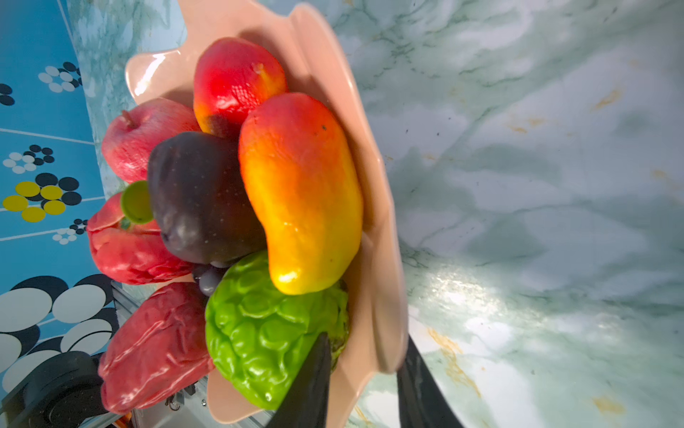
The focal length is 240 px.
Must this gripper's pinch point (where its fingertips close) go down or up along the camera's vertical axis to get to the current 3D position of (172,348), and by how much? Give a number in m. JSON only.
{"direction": "down", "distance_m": 0.029}

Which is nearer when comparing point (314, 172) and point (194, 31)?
point (314, 172)

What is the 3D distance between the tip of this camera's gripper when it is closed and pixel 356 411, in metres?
0.140

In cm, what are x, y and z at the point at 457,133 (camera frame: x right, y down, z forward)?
(4.9, -3.6, 12.2)

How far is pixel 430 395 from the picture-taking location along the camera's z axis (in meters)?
0.063

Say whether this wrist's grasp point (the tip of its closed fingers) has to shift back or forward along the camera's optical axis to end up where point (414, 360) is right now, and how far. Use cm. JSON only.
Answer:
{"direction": "back", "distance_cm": 1.8}

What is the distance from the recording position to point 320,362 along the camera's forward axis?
2.92 inches

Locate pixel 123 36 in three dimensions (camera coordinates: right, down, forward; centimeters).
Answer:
(-32.4, -21.7, 32.5)

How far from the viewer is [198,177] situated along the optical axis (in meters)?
0.094

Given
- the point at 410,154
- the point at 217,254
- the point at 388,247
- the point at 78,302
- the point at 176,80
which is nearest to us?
the point at 388,247

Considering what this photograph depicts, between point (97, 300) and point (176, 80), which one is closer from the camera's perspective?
point (176, 80)

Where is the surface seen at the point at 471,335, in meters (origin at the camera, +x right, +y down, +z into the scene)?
(0.061, 0.067, 0.134)

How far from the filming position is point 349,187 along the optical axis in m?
0.094

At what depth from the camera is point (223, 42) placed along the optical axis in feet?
0.359

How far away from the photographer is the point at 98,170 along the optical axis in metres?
0.543

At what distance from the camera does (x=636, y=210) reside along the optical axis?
3.65 inches

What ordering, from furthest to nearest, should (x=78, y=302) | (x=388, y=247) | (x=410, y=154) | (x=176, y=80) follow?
(x=78, y=302) → (x=176, y=80) → (x=410, y=154) → (x=388, y=247)

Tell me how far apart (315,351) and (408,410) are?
0.106 feet

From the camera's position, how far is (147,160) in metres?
0.141

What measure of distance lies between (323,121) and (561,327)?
13.7cm

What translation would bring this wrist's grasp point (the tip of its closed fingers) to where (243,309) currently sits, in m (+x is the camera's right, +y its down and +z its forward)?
(-0.052, -0.008, 0.013)

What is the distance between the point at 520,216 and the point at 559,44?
2.71 inches

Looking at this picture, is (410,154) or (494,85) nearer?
(494,85)

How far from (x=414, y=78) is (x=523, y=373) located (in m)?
0.155

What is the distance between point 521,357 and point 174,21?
39.9cm

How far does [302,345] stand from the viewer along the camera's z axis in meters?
0.101

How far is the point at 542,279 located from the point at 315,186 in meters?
0.111
